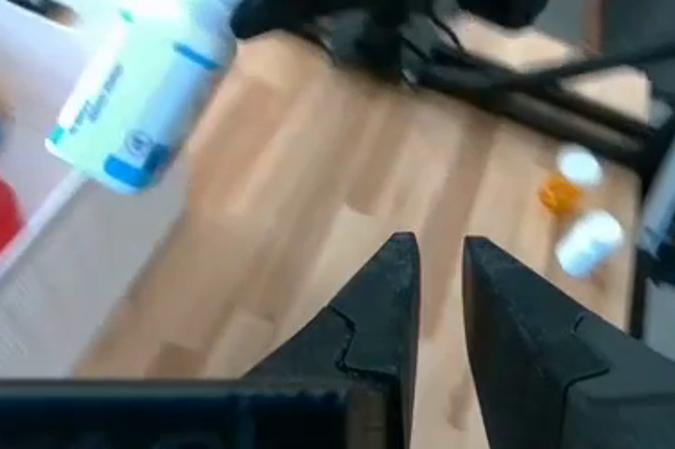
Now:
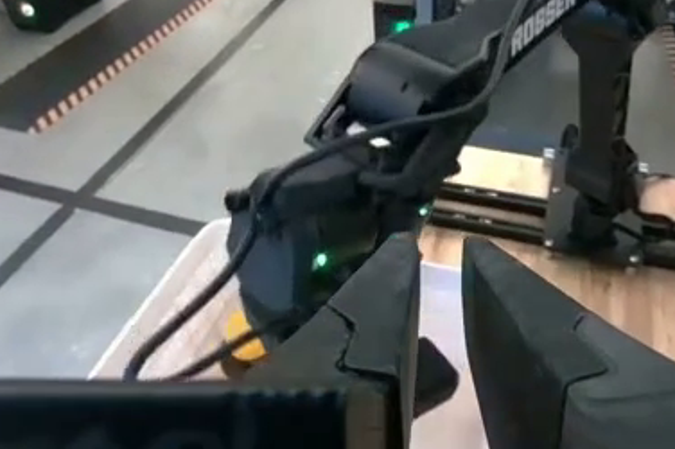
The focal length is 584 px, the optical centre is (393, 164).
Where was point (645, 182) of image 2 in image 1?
[458, 10]
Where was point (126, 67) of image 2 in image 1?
out of view
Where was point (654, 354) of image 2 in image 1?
on the gripper
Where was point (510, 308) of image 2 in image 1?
on the gripper
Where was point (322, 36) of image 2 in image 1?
out of view
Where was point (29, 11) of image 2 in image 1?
out of view
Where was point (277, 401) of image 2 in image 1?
on the gripper
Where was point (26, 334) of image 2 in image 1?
out of view
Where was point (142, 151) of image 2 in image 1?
out of view
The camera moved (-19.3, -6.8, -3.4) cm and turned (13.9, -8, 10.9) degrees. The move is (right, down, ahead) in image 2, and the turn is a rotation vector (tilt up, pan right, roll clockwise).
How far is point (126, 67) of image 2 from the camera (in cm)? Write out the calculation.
Same point in image 1: out of view, so can't triangulate
Estimated depth: about 280.6 cm
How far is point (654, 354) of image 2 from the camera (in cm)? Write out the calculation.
Same point in image 1: it moves with the camera, so can't triangulate
Estimated depth: about 6.5 cm
